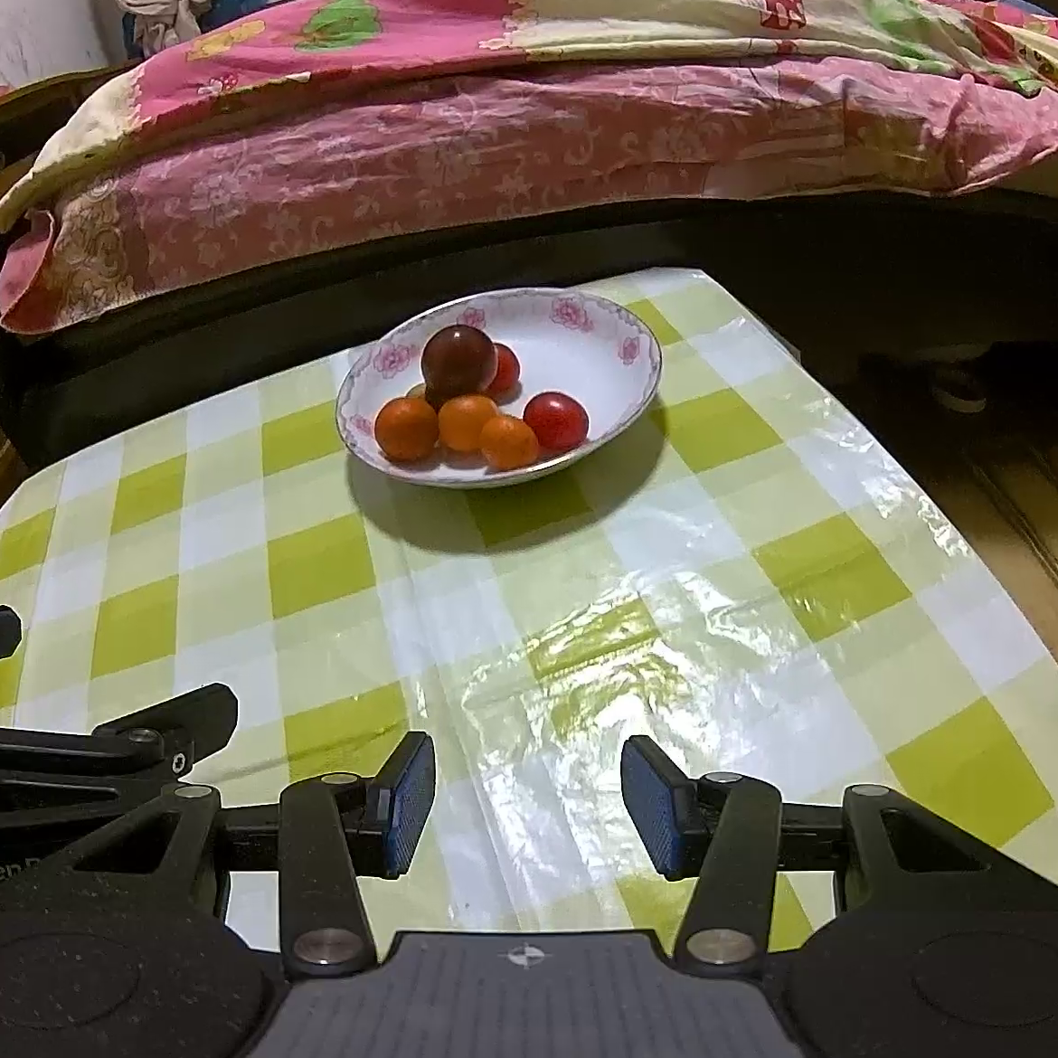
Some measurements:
true width of the red tomato (centimetres) = 2.8
direct distance the dark red plum at pixel (459,359)–the red tomato at pixel (556,420) (centimetres) = 6.3
the red tomato camera range (centimetres) = 32.8
the dark red plum distance from viewpoint (centimetres) = 33.7
